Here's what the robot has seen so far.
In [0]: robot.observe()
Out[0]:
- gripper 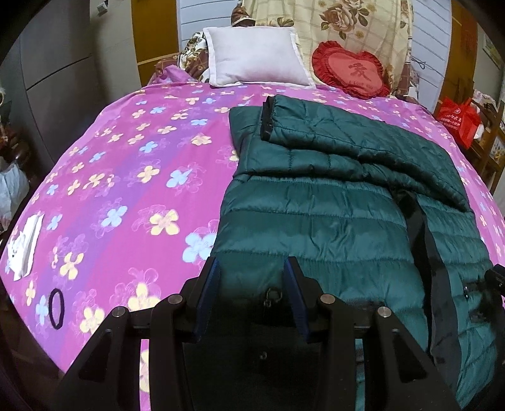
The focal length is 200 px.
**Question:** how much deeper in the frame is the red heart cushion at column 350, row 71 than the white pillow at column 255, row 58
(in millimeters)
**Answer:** ~131 mm.

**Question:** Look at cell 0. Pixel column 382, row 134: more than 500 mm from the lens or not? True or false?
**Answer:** False.

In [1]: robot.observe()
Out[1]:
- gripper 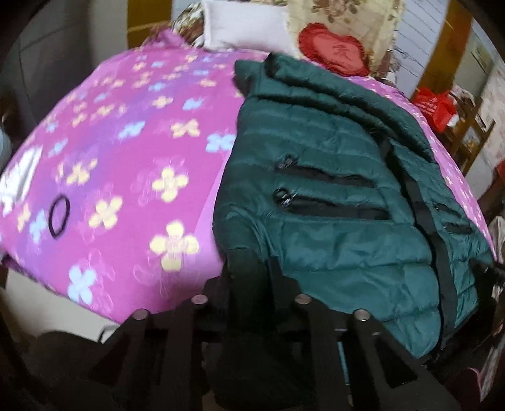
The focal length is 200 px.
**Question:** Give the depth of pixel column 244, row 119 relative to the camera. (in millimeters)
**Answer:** ~225 mm.

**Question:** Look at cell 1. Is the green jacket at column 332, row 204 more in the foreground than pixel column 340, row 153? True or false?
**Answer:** True.

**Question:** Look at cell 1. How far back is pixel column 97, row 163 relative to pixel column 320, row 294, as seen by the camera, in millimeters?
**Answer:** ~77 mm.

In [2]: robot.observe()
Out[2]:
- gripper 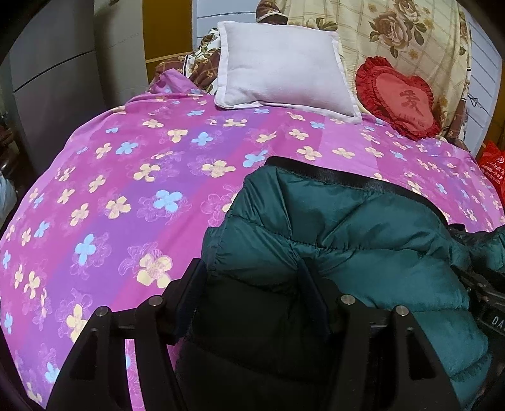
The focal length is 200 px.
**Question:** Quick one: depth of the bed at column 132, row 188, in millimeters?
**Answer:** ~233 mm.

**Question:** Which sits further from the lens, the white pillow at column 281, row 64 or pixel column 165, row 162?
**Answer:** The white pillow at column 281, row 64.

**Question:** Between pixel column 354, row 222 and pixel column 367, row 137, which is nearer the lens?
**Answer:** Pixel column 354, row 222.

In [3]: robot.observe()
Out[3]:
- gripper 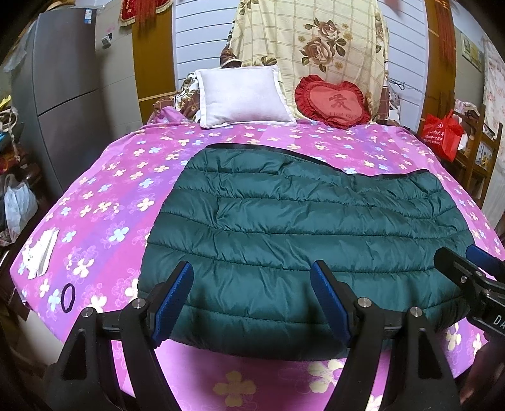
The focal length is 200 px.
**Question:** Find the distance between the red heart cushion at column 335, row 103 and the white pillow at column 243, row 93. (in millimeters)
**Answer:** ~520 mm.

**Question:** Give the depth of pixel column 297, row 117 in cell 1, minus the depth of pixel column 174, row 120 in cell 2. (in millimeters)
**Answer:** -136 mm.

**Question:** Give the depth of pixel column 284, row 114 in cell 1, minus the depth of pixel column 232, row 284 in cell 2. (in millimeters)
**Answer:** 120 mm.

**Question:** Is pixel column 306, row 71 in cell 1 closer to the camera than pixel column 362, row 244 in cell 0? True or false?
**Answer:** False.

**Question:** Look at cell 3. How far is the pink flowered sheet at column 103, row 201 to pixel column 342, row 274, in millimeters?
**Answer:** ~492 mm.

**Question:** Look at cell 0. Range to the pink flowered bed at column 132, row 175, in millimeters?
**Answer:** ~271 mm.

